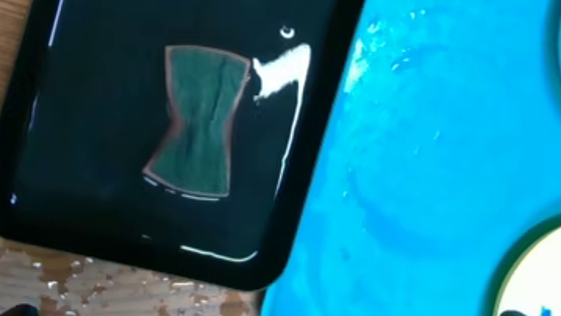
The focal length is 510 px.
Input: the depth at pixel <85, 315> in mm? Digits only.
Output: 335
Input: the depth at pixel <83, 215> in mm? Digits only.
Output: 325
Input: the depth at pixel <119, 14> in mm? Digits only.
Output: 317
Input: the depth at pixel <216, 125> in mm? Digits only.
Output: 327
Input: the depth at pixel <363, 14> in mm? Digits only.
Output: 359
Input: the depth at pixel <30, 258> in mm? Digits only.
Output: 323
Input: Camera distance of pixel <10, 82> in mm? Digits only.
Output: 276
